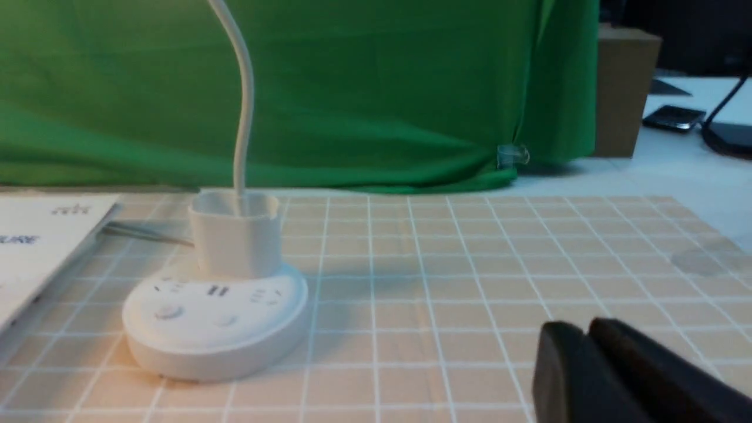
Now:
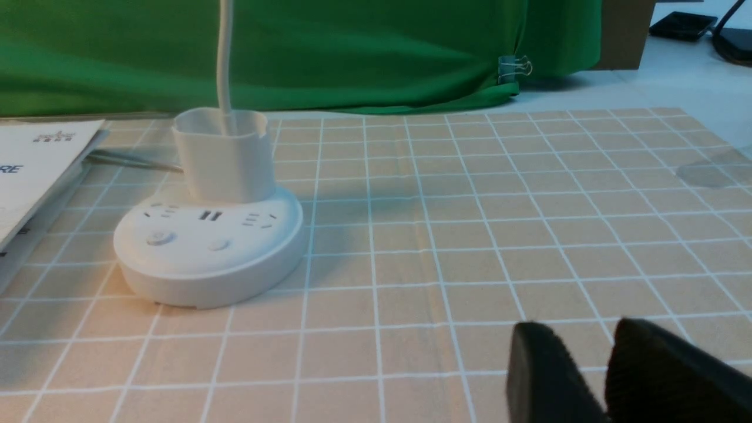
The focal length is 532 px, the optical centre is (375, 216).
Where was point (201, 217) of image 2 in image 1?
[209, 292]
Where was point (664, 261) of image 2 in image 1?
hidden
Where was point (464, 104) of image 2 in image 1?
[465, 187]
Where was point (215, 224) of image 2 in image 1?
[223, 300]
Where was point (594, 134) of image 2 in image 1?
[590, 220]
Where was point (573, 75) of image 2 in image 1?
[569, 163]
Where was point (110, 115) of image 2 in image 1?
[124, 188]
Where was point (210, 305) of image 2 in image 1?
[213, 379]
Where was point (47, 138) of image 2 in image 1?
[64, 211]
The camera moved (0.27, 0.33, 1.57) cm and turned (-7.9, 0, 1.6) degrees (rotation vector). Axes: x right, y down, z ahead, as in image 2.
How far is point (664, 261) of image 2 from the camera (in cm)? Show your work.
Same point in image 1: hidden, so can't triangulate
Depth ≈ 39.5 cm
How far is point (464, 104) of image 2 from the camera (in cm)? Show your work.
Same point in image 1: (465, 187)
Lens distortion: small
Without the rotation = (465, 187) rotated by (7.9, 0, -1.6) degrees = (465, 110)
Disparity in y = 110 - 104 = 6 px, too small to triangulate
Depth ≈ 62.5 cm
